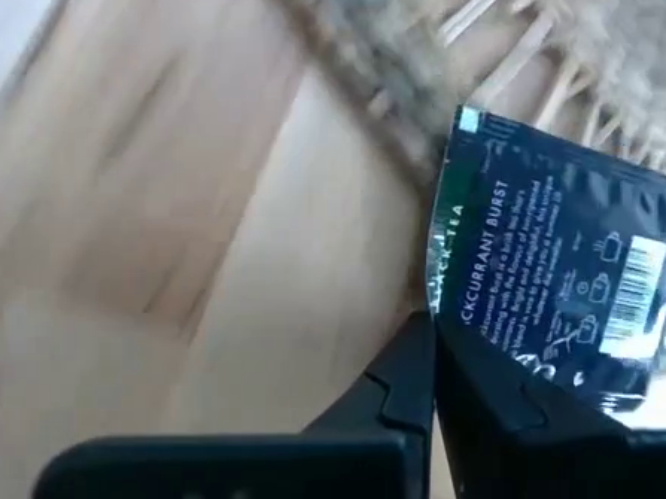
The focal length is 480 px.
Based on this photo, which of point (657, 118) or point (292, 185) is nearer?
point (292, 185)

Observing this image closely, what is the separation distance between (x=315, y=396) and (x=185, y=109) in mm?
61

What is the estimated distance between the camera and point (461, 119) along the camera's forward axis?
9.9 cm

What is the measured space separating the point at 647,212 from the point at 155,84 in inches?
4.22

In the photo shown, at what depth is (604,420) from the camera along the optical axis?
58 millimetres

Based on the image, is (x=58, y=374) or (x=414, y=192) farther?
(x=414, y=192)

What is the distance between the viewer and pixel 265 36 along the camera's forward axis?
0.329 ft

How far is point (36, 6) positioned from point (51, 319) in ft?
0.171

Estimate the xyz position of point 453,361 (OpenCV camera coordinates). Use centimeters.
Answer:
(2.1, 1.9, 8.2)

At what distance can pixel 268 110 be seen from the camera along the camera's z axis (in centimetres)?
10.0

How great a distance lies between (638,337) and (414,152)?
0.068m

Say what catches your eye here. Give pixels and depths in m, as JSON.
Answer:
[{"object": "dark tea sachet", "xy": [563, 248], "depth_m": 0.102}]

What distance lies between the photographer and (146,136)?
91 millimetres

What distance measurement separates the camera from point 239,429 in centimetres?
9.3

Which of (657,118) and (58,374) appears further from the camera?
(657,118)

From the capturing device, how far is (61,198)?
0.086 metres

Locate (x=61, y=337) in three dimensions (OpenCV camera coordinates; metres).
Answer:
(-0.044, 0.014, 0.085)

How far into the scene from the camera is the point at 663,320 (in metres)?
0.106
